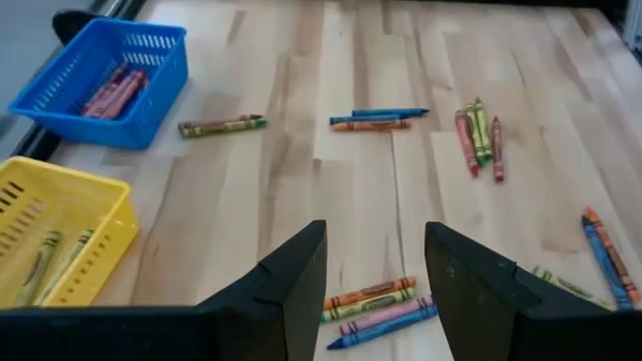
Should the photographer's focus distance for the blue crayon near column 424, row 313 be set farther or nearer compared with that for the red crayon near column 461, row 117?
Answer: Nearer
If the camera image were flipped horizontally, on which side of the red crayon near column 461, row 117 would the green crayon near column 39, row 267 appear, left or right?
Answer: Right
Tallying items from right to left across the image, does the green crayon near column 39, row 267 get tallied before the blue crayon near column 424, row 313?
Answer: No
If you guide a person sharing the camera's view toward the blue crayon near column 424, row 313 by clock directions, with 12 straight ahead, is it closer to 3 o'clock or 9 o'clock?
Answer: 3 o'clock
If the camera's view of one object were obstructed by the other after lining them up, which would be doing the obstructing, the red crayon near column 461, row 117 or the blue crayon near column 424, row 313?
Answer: The blue crayon
